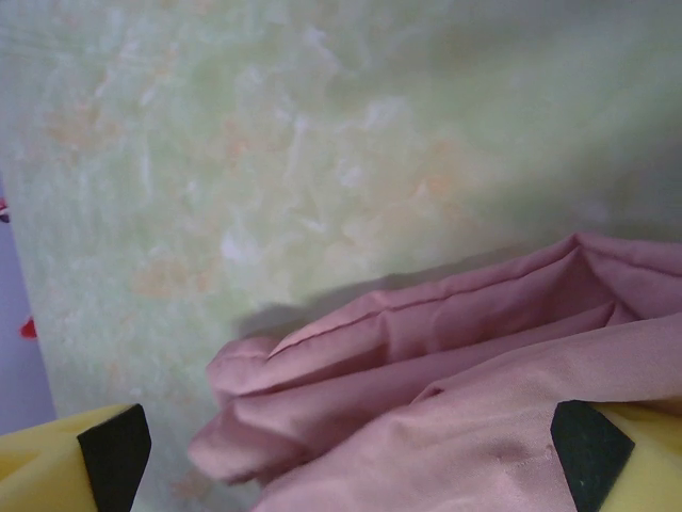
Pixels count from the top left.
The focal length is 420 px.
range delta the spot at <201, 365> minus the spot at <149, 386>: -6.4 cm
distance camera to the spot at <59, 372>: 51.9 cm
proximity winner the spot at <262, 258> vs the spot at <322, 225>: the spot at <322, 225>
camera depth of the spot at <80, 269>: 39.8 cm
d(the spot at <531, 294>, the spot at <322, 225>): 9.2 cm
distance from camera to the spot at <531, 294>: 12.9 cm
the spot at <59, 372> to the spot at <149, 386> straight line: 26.8 cm
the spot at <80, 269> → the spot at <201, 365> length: 20.9 cm
